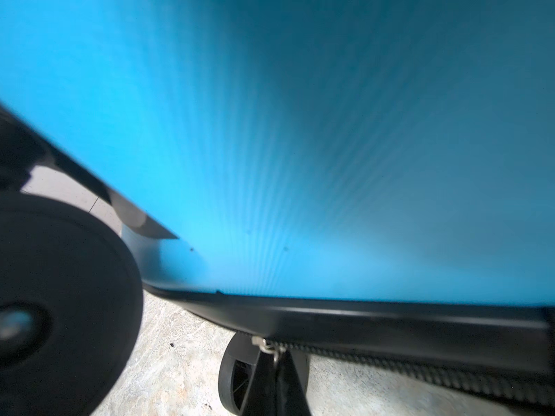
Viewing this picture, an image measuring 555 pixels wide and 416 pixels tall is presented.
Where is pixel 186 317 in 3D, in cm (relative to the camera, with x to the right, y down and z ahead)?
(-10.8, 12.1, 26.6)

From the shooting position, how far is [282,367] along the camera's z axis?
0.248 ft

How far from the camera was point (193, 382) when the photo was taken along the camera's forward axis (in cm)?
22.2

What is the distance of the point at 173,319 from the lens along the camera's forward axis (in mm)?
274

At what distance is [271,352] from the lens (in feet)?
0.275

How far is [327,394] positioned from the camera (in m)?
0.166

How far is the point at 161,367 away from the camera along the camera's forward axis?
249 millimetres

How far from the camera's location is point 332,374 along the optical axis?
0.170m

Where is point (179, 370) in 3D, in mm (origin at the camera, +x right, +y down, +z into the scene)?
(-105, 162, 236)

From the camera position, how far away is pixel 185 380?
0.227m

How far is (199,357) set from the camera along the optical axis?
0.761 feet
